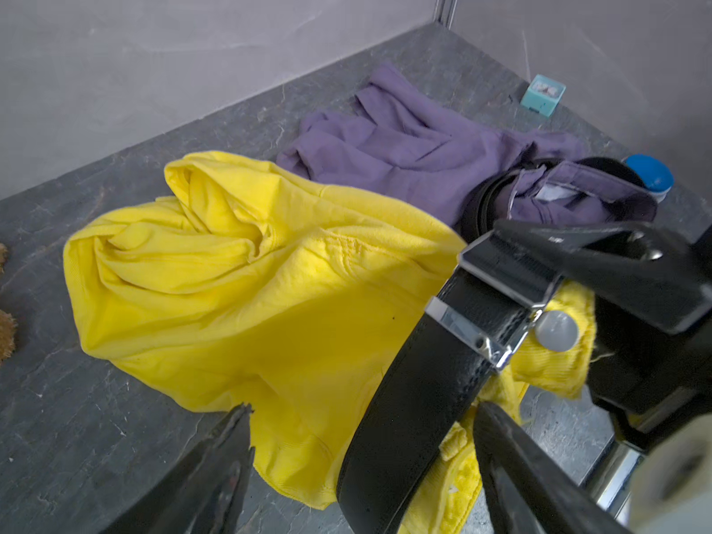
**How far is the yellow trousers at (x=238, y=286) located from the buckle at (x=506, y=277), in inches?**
11.1 inches

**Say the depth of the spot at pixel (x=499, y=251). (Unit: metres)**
0.137 metres

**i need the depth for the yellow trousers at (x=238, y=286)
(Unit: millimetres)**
331 millimetres

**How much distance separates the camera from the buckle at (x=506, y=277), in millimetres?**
128 millimetres

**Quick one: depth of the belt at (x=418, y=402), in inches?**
5.1 inches

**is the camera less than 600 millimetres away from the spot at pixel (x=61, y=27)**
Yes

